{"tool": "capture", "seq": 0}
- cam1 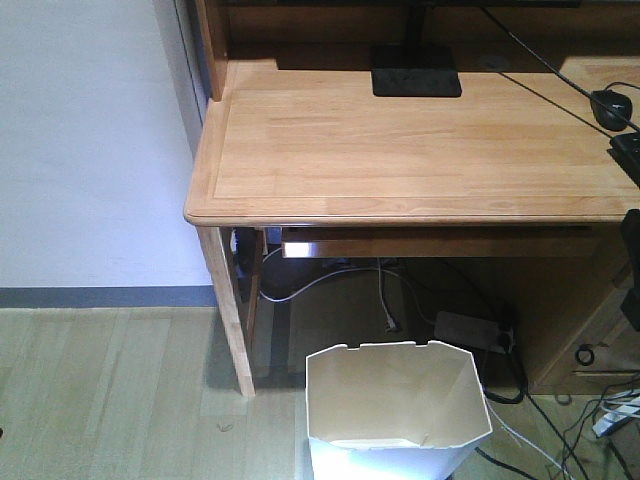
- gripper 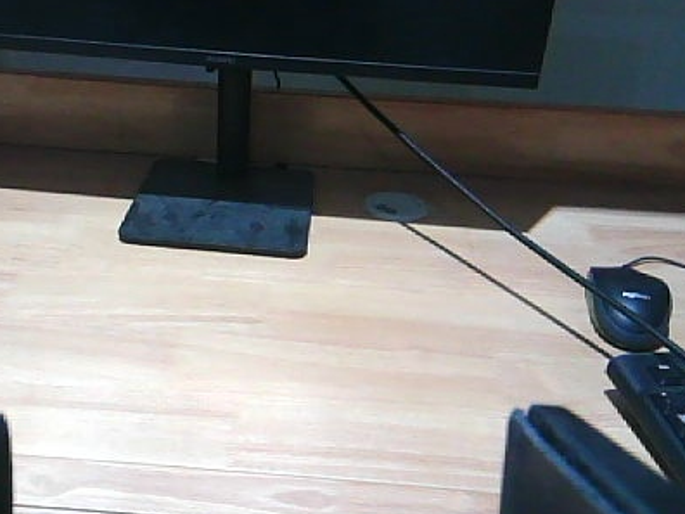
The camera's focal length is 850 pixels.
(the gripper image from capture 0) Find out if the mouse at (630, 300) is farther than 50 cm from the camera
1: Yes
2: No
1
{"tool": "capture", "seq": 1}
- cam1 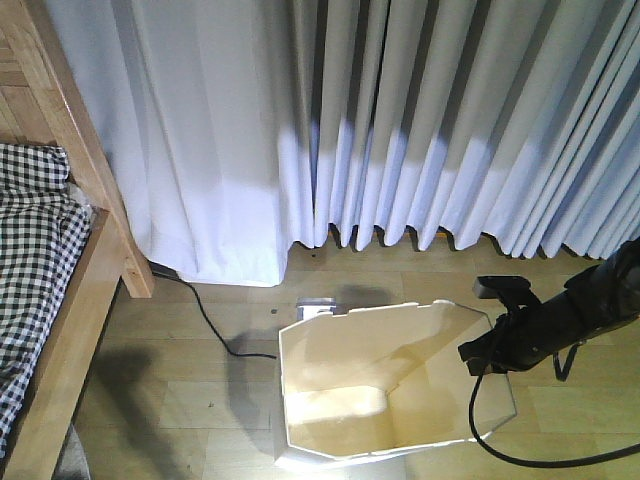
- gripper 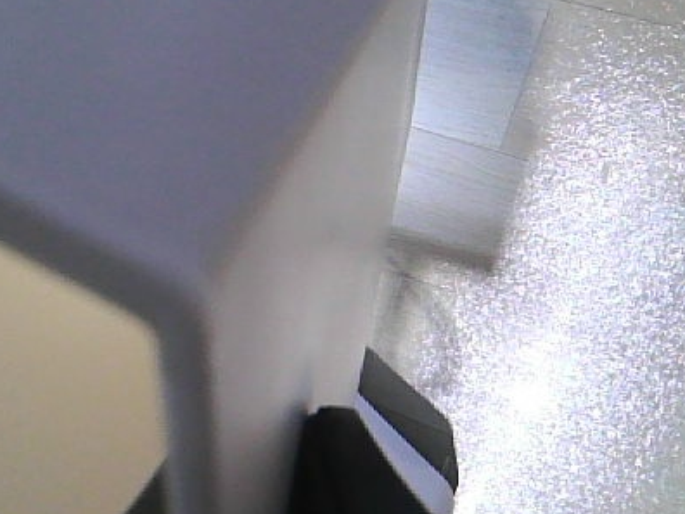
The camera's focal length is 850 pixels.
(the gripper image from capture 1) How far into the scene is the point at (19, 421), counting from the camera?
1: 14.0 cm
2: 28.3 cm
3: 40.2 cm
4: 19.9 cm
2
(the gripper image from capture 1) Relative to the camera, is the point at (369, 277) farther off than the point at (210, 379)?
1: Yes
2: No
1
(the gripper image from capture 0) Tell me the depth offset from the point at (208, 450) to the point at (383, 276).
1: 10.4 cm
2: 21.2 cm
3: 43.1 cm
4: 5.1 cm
2
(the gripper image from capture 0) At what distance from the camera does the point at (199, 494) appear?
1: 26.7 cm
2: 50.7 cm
2
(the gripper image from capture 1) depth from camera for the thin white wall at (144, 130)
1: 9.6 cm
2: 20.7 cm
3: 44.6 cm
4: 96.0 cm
1
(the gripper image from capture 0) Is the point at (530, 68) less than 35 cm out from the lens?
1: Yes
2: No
2
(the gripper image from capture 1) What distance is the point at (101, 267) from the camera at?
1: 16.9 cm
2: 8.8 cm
2
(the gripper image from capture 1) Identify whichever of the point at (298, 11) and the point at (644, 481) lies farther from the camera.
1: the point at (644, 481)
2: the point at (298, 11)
1
